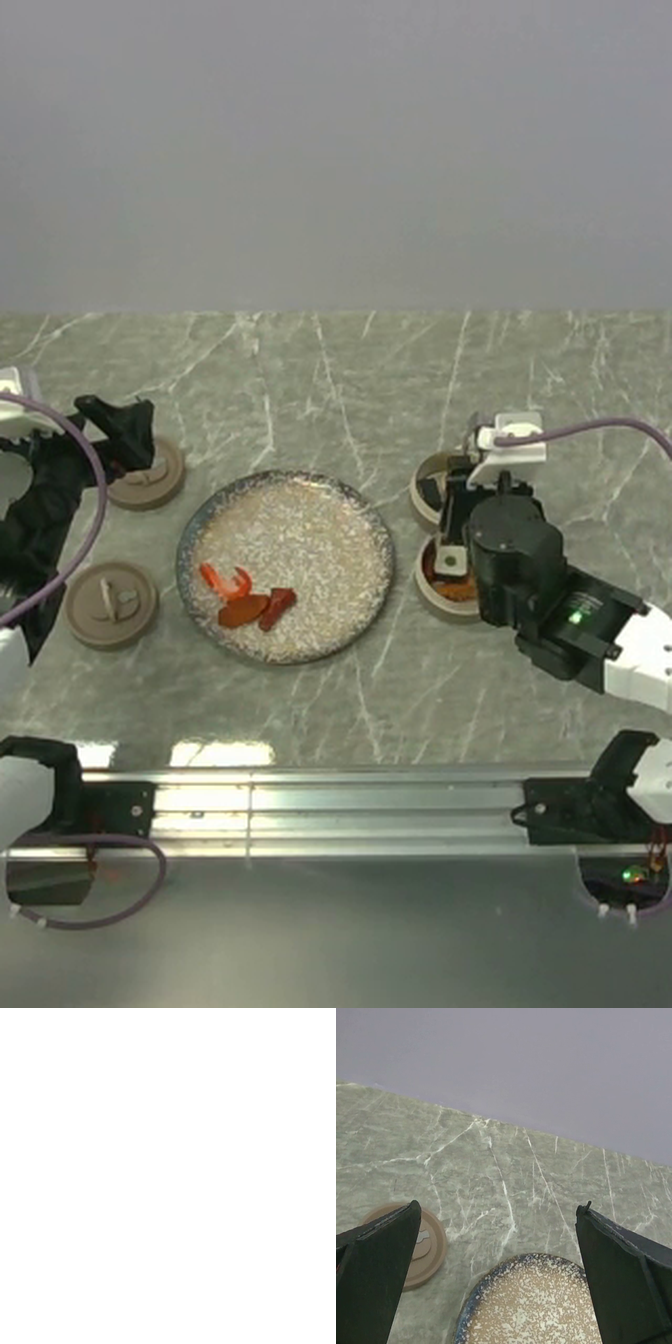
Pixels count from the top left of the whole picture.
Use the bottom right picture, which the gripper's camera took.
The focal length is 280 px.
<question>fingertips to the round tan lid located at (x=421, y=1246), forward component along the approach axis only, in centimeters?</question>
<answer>7.4 cm</answer>
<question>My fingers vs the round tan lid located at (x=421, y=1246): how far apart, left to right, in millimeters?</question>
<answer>107 mm left</answer>
